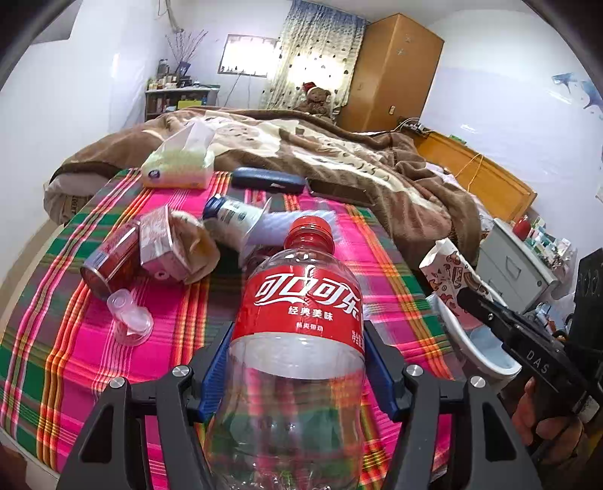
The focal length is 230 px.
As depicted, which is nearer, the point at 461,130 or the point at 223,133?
the point at 223,133

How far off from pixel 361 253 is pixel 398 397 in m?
0.301

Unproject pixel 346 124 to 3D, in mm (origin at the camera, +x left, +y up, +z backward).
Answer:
(-510, 1481, -2087)

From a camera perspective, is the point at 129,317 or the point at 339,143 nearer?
the point at 129,317

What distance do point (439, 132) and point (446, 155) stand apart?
13.46 inches

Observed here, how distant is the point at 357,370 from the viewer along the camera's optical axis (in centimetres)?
8.7

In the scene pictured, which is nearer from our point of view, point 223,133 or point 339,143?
point 223,133

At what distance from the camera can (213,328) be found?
20.5 cm

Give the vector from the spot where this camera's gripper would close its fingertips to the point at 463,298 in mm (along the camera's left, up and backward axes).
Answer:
(-138, 7, -27)

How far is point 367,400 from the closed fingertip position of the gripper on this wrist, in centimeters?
12.0

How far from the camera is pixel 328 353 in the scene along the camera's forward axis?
0.083 metres

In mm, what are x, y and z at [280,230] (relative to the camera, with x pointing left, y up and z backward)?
(17, 34, -223)

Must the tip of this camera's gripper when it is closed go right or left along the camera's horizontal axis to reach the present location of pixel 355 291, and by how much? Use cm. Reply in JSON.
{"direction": "right", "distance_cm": 2.8}

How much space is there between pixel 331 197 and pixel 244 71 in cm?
247.9

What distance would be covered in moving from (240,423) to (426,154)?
2.060 metres

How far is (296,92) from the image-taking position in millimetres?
2039

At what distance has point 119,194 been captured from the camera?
1.064 feet

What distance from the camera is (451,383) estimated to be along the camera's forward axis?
69mm

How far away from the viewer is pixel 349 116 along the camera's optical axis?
203.7 centimetres

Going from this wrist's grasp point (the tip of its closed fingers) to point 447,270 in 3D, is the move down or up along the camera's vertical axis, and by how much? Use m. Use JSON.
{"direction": "up", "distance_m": 0.031}

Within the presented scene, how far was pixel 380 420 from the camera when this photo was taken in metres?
0.167

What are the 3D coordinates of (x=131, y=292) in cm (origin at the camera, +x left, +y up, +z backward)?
(17.9, -2.9, -20.3)

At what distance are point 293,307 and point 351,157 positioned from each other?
1.003m

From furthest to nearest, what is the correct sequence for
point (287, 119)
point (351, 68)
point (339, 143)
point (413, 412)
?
1. point (351, 68)
2. point (287, 119)
3. point (339, 143)
4. point (413, 412)

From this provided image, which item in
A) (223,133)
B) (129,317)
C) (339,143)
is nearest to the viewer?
(129,317)

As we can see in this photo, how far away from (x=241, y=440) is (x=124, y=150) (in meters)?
0.728

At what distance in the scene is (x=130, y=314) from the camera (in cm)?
16.3
